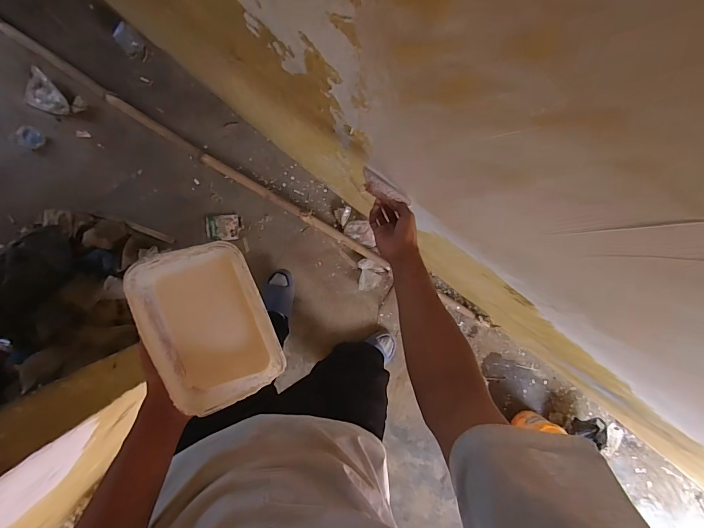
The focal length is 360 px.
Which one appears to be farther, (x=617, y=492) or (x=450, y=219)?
(x=450, y=219)

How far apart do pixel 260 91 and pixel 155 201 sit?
735 millimetres

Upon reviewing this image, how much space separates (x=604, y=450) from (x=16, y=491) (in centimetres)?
173.5

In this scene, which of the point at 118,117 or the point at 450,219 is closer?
the point at 450,219

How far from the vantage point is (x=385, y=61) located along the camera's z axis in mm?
386

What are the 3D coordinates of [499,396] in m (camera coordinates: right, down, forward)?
(0.568, 0.508, 1.376)

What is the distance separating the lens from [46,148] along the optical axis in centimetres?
126.7

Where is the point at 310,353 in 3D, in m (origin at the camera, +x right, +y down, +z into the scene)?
(-0.157, 0.339, 1.353)

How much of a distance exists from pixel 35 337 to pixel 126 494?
1082mm

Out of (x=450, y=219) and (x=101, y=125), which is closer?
(x=450, y=219)

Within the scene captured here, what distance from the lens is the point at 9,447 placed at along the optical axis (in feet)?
1.745

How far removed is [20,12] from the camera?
1.197m

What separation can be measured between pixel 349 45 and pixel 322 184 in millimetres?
941

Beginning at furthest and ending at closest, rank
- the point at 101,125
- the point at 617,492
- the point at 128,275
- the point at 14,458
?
the point at 101,125
the point at 14,458
the point at 128,275
the point at 617,492

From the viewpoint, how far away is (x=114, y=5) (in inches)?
45.40

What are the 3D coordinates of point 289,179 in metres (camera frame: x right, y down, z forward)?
(-0.232, -0.314, 1.339)

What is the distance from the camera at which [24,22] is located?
3.949ft

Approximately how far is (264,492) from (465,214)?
0.515 metres

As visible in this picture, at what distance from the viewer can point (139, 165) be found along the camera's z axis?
1300 millimetres

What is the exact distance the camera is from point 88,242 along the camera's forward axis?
1.192 m

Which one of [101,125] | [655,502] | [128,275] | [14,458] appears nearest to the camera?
[128,275]

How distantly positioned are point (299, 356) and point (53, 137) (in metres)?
1.172

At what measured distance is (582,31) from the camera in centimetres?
22.7
